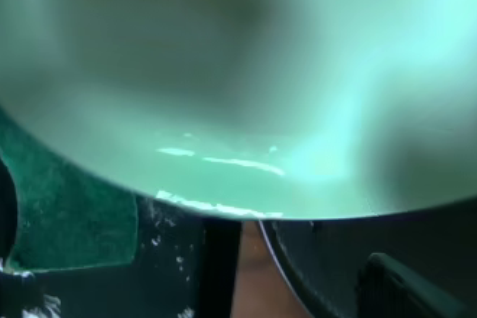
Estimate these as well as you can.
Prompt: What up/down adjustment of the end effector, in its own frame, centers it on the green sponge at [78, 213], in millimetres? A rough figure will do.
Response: 90 down

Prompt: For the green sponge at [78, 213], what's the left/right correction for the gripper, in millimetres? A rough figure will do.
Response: 55 left

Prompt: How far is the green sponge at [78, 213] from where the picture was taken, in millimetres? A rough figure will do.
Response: 257

